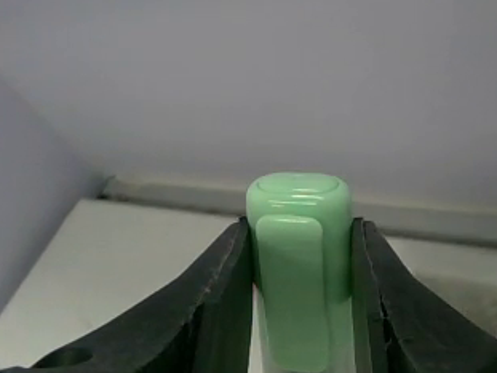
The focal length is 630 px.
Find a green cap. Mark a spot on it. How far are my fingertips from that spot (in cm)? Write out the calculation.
Where the fingertips would meet: pixel (303, 237), depth ~ 14.9 cm
Green cap: pixel (299, 213), depth ~ 13.7 cm
Forward = object depth - fingertip depth = 13.7 - 14.9 = -1.2 cm
Right of the fingertips ~ 0.0 cm
Down from the fingertips ~ -0.7 cm
Distance = sqrt(forward**2 + right**2 + down**2) = sqrt((-1.2)**2 + 0.0**2 + (-0.7)**2) = 1.4 cm
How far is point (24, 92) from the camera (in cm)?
66.0
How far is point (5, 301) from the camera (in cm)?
67.4
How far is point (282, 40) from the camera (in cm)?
43.9
